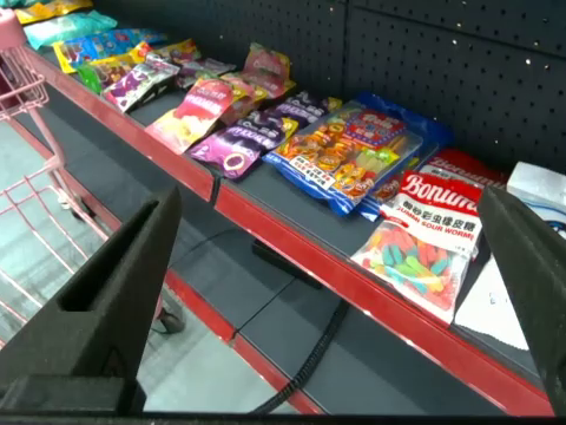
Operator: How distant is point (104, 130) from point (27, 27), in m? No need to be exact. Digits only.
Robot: 0.43
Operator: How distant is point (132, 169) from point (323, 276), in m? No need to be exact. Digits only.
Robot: 0.93
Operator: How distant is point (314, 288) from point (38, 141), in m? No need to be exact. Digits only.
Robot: 1.07
